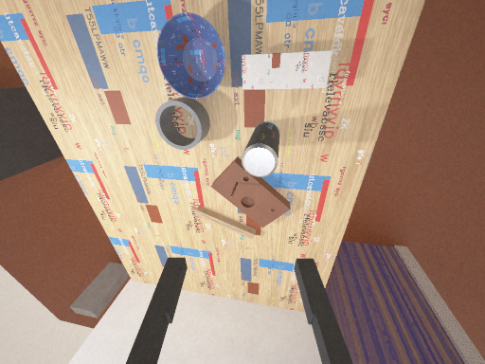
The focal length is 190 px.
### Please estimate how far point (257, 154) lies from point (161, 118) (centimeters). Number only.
22

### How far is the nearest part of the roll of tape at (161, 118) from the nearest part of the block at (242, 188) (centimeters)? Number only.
8

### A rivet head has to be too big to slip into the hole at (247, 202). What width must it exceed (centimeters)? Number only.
3

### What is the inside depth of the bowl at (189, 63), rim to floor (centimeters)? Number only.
4

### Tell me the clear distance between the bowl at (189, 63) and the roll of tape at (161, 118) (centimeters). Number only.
1

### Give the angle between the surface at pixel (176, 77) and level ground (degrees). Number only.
60

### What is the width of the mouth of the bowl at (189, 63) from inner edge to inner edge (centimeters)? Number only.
11

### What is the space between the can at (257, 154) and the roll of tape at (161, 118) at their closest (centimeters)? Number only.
9

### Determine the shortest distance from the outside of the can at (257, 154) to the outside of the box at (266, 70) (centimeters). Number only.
6

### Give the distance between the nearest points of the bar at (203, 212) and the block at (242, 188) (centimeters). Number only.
4

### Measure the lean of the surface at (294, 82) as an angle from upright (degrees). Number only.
89

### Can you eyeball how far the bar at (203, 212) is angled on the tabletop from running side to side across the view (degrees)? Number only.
21

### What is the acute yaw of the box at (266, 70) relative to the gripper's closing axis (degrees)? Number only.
3

